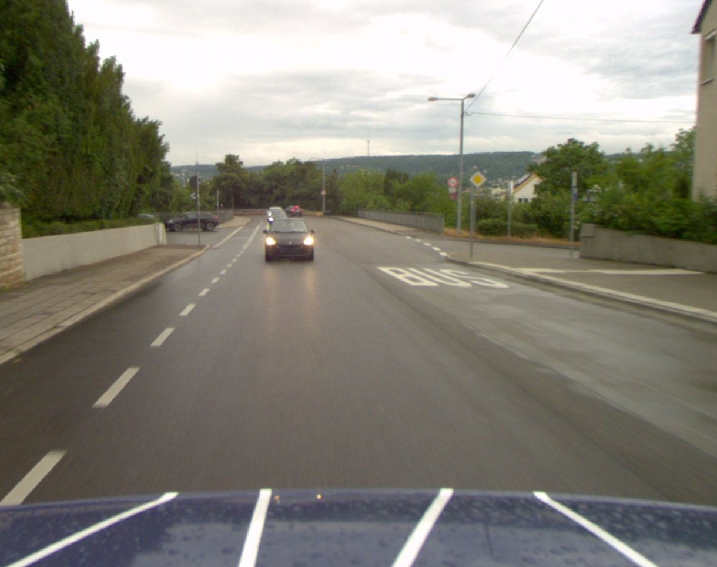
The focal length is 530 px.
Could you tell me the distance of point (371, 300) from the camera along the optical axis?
10.5 metres

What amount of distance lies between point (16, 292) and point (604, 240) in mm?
17208

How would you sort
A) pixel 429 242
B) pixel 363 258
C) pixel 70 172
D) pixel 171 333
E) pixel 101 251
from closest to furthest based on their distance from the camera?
pixel 171 333, pixel 70 172, pixel 101 251, pixel 363 258, pixel 429 242

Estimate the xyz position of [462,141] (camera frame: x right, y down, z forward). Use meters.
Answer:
(5.97, -8.66, 33.20)

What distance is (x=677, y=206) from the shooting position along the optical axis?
16.4m

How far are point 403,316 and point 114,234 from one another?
12.4m

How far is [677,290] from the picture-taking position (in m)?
12.5

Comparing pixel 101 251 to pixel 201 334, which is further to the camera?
pixel 101 251

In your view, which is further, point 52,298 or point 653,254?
point 653,254

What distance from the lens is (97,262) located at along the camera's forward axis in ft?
49.7

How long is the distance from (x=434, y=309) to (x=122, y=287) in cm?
648

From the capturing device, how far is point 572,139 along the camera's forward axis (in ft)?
187

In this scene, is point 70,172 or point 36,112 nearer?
point 36,112

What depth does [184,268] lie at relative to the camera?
16.1m

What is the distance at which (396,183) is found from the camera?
67.9m

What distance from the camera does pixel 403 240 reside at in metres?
30.5

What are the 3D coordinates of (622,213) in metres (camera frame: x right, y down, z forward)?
(7.75, -2.24, 17.74)

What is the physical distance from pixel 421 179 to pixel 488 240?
115ft

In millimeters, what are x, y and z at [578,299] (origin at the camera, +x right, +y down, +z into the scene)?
(4110, 230, 11461)

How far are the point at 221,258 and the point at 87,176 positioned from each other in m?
6.10

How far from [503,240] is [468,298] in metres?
23.1

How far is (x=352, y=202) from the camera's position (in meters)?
72.2

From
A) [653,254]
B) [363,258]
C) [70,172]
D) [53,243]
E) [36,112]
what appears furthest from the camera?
[363,258]
